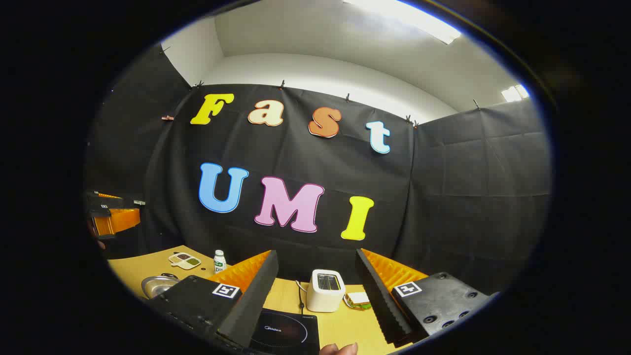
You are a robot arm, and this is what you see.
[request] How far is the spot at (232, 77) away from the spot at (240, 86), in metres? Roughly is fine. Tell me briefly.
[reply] Between the spot at (232, 77) and the spot at (240, 86), the distance is 0.27 metres.
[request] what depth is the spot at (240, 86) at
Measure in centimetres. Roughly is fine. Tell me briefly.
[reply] From where the picture was taken, the spot at (240, 86) is about 93 centimetres away.
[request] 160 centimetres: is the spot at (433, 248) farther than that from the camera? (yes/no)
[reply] No.
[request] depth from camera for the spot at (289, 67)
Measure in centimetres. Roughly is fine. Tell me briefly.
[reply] The camera sees the spot at (289, 67) at a depth of 114 centimetres.
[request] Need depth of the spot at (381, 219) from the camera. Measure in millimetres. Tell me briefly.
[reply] From the lens, the spot at (381, 219) is about 921 millimetres away.
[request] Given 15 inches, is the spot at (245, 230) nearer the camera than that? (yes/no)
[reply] No.
